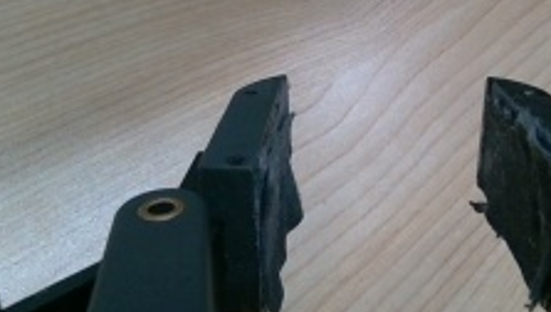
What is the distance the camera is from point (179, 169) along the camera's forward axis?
15.4cm

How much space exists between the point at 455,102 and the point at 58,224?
0.135m

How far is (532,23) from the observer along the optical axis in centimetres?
22.1

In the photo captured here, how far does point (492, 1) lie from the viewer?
0.220 m

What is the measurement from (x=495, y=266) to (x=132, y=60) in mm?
130

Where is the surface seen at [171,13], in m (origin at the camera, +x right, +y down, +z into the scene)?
(-0.033, -0.046, 0.174)

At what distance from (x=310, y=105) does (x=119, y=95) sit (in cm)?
5.8

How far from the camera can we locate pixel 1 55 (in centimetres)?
15.4

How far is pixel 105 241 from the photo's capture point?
0.142 metres

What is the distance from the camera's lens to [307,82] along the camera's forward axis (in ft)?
0.582

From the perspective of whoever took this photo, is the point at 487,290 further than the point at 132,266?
Yes

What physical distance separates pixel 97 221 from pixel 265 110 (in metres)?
0.071

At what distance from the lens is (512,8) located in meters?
0.222

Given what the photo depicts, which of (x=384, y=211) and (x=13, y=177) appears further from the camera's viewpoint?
(x=384, y=211)

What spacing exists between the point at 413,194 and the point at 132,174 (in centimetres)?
8.6

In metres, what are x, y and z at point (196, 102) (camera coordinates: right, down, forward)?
(-0.023, -0.016, 0.164)

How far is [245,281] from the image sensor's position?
0.080 meters

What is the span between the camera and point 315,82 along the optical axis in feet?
0.583

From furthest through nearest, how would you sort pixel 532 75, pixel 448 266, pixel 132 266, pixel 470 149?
pixel 532 75, pixel 470 149, pixel 448 266, pixel 132 266

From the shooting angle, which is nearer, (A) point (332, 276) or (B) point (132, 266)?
(B) point (132, 266)

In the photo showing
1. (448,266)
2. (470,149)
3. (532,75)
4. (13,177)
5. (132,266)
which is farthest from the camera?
(532,75)

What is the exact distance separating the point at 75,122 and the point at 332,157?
0.244 ft

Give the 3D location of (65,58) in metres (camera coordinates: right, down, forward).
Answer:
(-0.059, -0.028, 0.159)
